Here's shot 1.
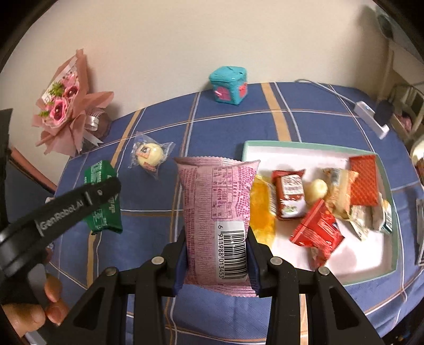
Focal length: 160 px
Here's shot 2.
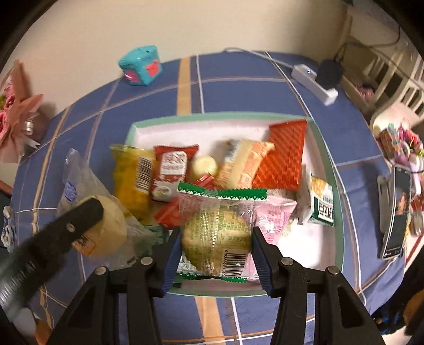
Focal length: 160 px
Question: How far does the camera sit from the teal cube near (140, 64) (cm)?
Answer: 25 centimeters

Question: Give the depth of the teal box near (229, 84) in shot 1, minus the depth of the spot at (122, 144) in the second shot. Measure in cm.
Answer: 8 centimeters

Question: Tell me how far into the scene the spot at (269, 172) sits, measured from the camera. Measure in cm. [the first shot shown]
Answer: 27 centimeters

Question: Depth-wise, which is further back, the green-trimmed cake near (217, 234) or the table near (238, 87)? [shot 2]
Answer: the table

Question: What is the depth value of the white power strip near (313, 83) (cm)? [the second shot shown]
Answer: 26 centimeters

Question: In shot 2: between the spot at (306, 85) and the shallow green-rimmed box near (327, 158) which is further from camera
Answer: the spot at (306, 85)

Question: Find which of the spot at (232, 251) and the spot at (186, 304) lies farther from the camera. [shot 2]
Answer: the spot at (186, 304)

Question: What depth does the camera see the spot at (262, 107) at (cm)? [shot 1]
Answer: 36 centimeters

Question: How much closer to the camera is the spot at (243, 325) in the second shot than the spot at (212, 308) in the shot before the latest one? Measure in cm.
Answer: 4 centimeters

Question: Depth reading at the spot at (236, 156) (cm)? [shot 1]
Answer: 30 centimeters

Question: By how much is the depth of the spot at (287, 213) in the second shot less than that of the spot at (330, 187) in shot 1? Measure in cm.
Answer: 6 centimeters

